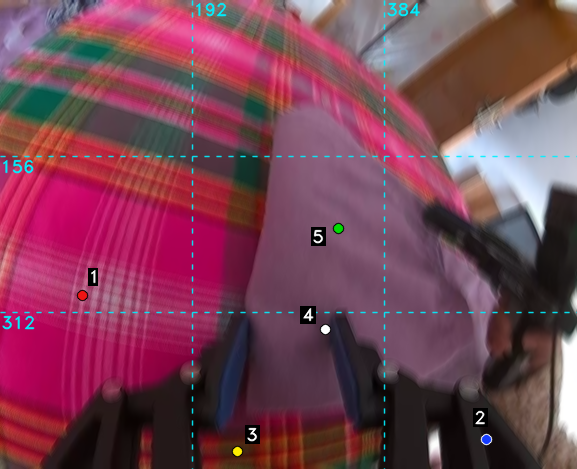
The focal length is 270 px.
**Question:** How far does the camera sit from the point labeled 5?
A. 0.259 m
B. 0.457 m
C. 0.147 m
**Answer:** C

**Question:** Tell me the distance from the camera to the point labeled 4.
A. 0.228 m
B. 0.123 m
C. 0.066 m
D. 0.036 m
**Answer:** B

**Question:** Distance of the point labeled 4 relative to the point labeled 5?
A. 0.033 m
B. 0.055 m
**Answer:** B

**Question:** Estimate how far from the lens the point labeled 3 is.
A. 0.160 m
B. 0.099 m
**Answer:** B

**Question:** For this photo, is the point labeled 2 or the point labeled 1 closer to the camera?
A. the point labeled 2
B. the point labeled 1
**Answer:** A

